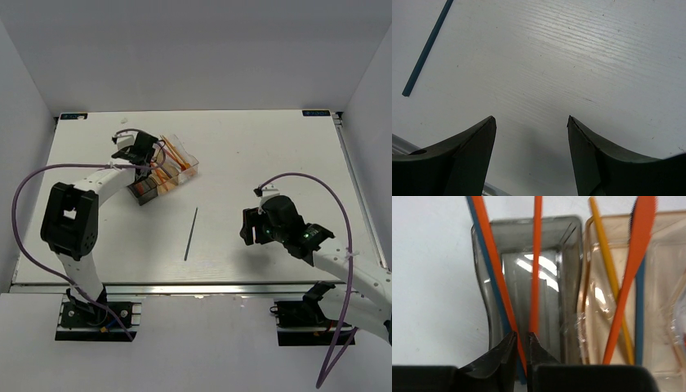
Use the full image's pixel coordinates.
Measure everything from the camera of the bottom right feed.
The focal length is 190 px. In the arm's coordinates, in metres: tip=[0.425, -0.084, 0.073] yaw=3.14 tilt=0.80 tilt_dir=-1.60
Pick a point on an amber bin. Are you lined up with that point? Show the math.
Amber bin: at (661, 318)
Spot straight below the gripper: (522, 325)
Offset right in the picture ≈ 0.136 m
Offset up in the picture ≈ 0.010 m
Picture right, in the arm's axes = (cos(yaw), sin(yaw)) = (cos(3.14), sin(3.14)) = (-1.000, 0.002)
Picture up, in the arm's axes = (-sin(yaw), cos(yaw)) = (-0.002, -1.000)
Move = offset right × picture right + offset up × picture up = 0.136 × (-1.000, 0.002) + 0.010 × (-0.002, -1.000) = (-0.136, -0.010) m
Target = tip + move = (0.425, -0.084) + (-0.136, -0.010) = (0.289, -0.094) m
Length of the move = √((-0.136)² + (-0.010)²) = 0.136 m
Lined up (within 0.02 m)? 0.136 ≥ 0.02, so no
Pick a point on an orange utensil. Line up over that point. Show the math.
Orange utensil: at (494, 249)
Spot straight below the gripper: (522, 325)
Offset right in the picture ≈ -0.019 m
Offset up in the picture ≈ 0.065 m
Picture right, in the arm's axes = (cos(yaw), sin(yaw)) = (cos(3.14), sin(3.14)) = (-1.000, 0.002)
Picture up, in the arm's axes = (-sin(yaw), cos(yaw)) = (-0.002, -1.000)
Move = offset right × picture right + offset up × picture up = -0.019 × (-1.000, 0.002) + 0.065 × (-0.002, -1.000) = (0.019, -0.065) m
Target = tip + move = (0.425, -0.084) + (0.019, -0.065) = (0.444, -0.149) m
Length of the move = √(0.019² + (-0.065)²) = 0.068 m
Lined up already (within 0.02 m)? 0.068 ≥ 0.02, so no
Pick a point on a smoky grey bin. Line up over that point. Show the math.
Smoky grey bin: at (568, 232)
Spot straight below the gripper: (522, 325)
Offset right in the picture ≈ 0.038 m
Offset up in the picture ≈ 0.082 m
Picture right, in the arm's axes = (cos(yaw), sin(yaw)) = (cos(3.14), sin(3.14)) = (-1.000, 0.002)
Picture up, in the arm's axes = (-sin(yaw), cos(yaw)) = (-0.002, -1.000)
Move = offset right × picture right + offset up × picture up = 0.038 × (-1.000, 0.002) + 0.082 × (-0.002, -1.000) = (-0.038, -0.082) m
Target = tip + move = (0.425, -0.084) + (-0.038, -0.082) = (0.387, -0.166) m
Length of the move = √((-0.038)² + (-0.082)²) = 0.090 m
Lined up already (within 0.02 m)? 0.090 ≥ 0.02, so no
